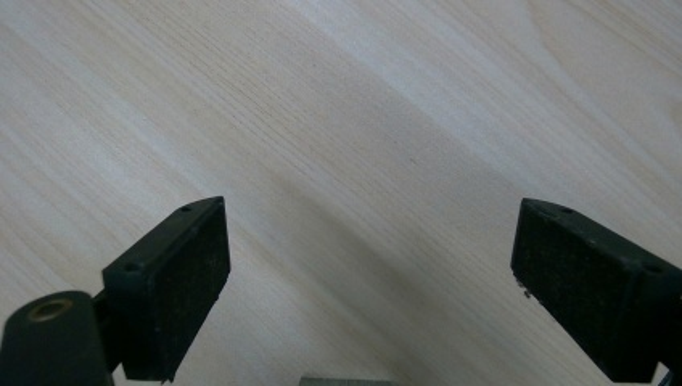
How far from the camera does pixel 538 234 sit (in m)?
0.085

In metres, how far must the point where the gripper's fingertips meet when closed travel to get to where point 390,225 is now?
0.025

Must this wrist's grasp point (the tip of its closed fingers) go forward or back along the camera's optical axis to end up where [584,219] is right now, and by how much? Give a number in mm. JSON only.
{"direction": "back", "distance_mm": 32}

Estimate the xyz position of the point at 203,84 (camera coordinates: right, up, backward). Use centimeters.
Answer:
(-5.6, 4.4, -14.2)

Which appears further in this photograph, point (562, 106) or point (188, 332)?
point (562, 106)

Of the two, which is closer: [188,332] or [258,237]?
[188,332]

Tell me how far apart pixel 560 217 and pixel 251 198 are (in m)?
0.103

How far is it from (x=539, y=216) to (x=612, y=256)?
0.020 meters

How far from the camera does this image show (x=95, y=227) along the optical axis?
139 mm

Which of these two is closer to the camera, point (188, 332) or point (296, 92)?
point (188, 332)

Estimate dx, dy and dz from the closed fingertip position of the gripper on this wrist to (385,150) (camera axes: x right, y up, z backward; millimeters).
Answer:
(9, 23, -25)

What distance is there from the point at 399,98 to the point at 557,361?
11.5cm

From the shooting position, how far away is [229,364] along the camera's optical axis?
0.434ft

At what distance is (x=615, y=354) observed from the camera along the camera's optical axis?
6.6 centimetres

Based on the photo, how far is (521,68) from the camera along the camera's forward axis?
13.8 cm

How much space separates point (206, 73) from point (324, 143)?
0.186 feet

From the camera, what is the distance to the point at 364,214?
0.135 meters

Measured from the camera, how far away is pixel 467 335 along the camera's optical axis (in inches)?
5.14

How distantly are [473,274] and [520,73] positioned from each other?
81 mm

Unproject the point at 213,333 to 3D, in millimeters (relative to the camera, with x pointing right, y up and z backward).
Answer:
(-49, -54, -133)

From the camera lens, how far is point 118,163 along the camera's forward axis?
0.140 m

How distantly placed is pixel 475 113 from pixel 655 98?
7.0 centimetres

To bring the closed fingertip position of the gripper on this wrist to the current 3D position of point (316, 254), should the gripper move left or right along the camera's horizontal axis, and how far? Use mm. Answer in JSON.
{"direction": "left", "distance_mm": 18}

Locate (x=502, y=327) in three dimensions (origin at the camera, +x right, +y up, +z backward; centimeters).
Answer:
(6.1, -5.1, -13.0)

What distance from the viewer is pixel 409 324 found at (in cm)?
13.1
